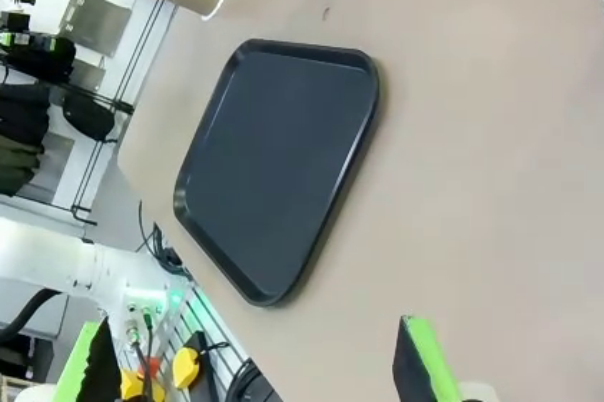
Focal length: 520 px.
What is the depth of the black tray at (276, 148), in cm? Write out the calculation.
Actual size ≈ 26.3 cm
Opposite edges: (221, 270), (321, 46)
Size in pixels = √((321 - 221)² + (270 - 46)²) = 245 px
Depth = focal length · actual size / size in pixels = 520 · 26.3 / 245 = 55.8 cm
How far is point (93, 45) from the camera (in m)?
3.963
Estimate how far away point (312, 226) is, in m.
0.468
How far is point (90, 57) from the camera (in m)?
3.990
